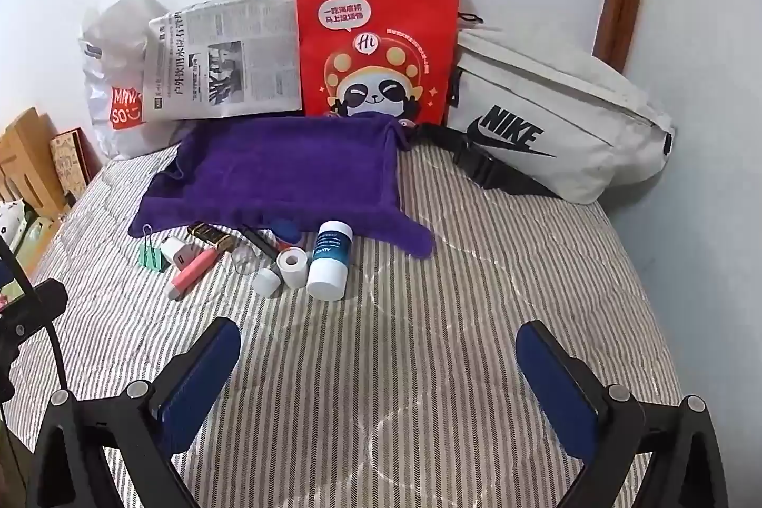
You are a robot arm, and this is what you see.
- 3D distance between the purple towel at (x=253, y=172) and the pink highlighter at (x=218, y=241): 14.4 cm
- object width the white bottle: 3.4 cm
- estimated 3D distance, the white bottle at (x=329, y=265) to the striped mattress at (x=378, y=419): 14.2 cm
